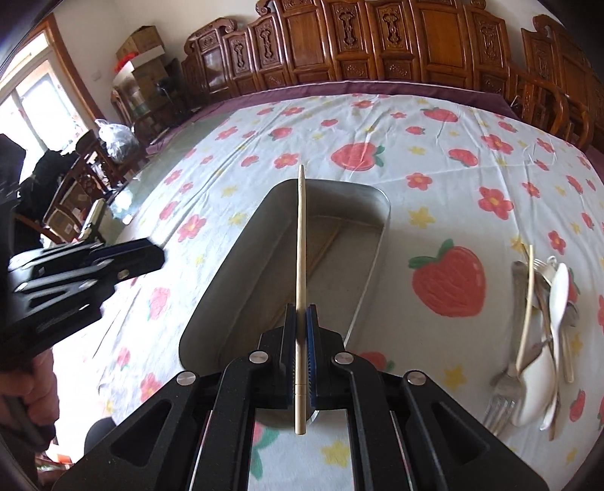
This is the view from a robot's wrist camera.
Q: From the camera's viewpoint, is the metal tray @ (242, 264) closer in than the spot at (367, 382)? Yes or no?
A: no
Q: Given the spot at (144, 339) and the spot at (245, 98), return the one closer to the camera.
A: the spot at (144, 339)
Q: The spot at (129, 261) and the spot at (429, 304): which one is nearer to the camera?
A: the spot at (129, 261)
